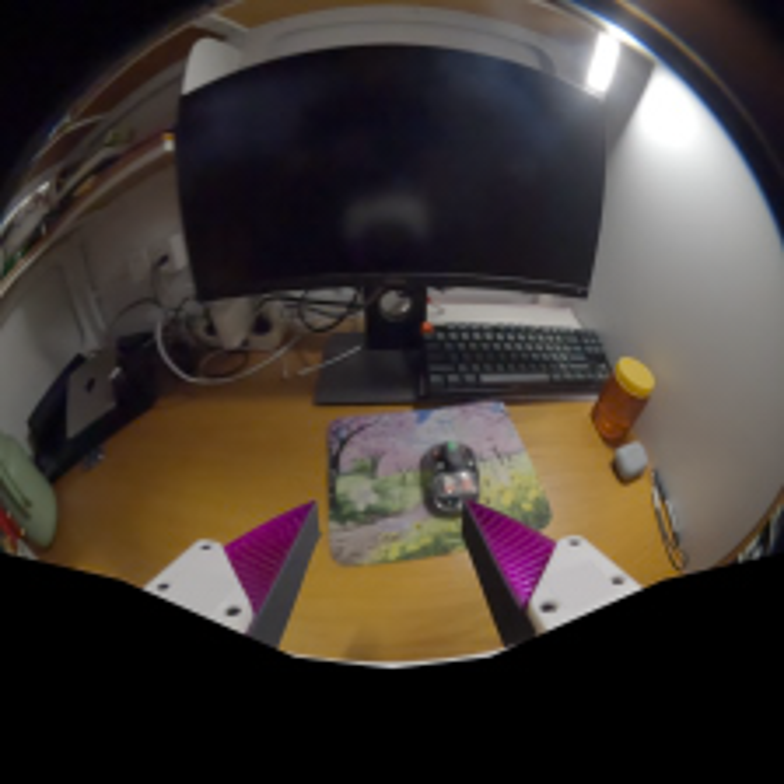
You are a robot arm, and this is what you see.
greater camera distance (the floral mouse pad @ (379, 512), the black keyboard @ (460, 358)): The black keyboard.
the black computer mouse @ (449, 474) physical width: 6.6 centimeters.
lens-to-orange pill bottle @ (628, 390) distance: 34.5 centimeters.
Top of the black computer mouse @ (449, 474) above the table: 3.6 centimeters.
